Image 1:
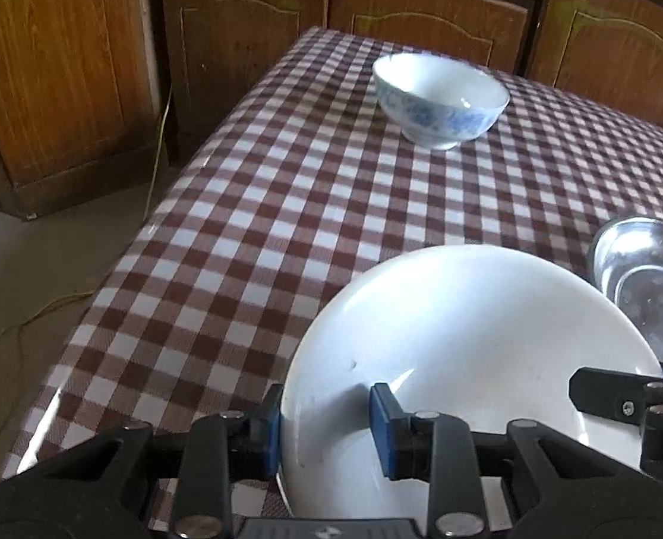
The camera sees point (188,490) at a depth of 6.7 cm.
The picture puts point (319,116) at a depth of 42.1 cm.
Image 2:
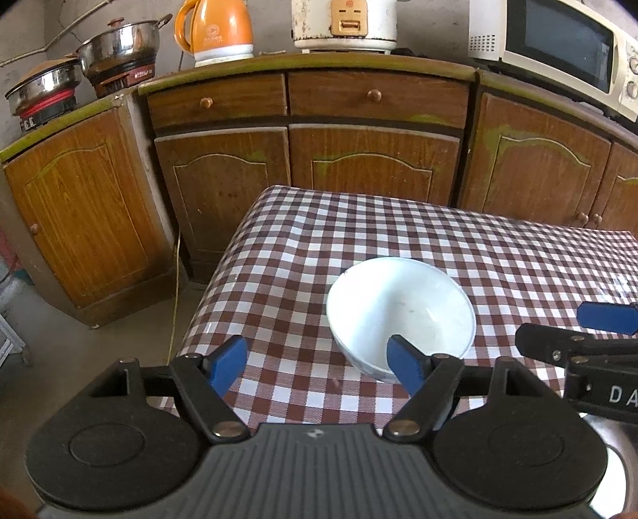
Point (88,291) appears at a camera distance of 73.5 cm.
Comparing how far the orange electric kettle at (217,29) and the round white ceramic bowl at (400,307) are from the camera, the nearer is the round white ceramic bowl.
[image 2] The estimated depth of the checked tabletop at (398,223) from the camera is 43.9 cm.
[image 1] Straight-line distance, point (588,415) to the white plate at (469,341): 6.2 cm.
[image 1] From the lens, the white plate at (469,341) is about 17.6 cm away.
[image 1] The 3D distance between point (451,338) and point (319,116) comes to 31.0 cm.
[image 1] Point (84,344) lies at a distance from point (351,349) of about 16.2 cm.
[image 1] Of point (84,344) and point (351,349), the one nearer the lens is point (351,349).
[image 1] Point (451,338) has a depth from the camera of 17.6 cm.
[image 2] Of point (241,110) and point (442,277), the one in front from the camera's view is point (442,277).
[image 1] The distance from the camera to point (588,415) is 15.3 cm.
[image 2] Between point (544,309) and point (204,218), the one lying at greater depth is point (204,218).
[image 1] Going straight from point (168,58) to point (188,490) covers 106.5 cm.
